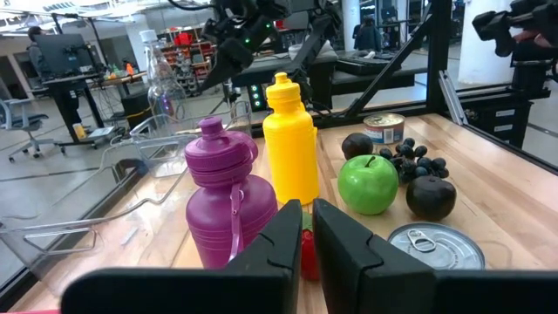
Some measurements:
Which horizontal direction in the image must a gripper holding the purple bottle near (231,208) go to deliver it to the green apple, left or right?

Right

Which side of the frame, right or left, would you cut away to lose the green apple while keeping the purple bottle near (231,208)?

Right

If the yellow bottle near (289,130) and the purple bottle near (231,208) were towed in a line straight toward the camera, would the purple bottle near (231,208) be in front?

Yes

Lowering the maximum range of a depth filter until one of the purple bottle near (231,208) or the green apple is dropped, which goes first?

The green apple

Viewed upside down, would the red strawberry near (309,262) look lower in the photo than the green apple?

No

